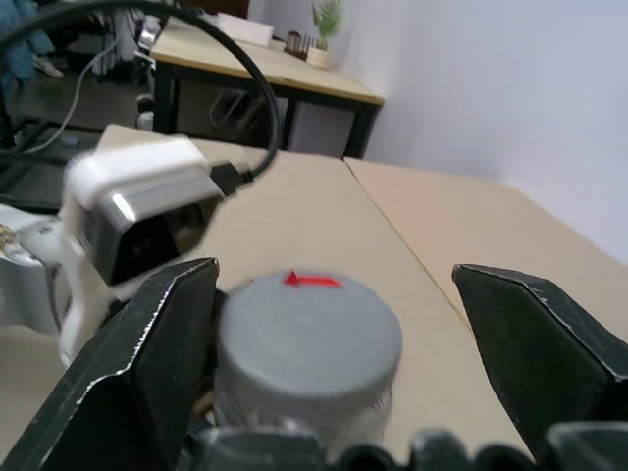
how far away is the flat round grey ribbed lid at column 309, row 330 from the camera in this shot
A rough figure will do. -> Roughly 88 mm.
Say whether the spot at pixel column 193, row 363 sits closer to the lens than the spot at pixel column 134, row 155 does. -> yes
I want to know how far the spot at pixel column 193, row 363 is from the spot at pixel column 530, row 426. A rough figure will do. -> Somewhere around 68 mm.
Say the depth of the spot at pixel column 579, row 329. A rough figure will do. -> Depth: 64 mm.
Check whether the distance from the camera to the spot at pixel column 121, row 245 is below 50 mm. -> no
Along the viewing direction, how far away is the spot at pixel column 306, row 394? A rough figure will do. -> Around 75 mm.
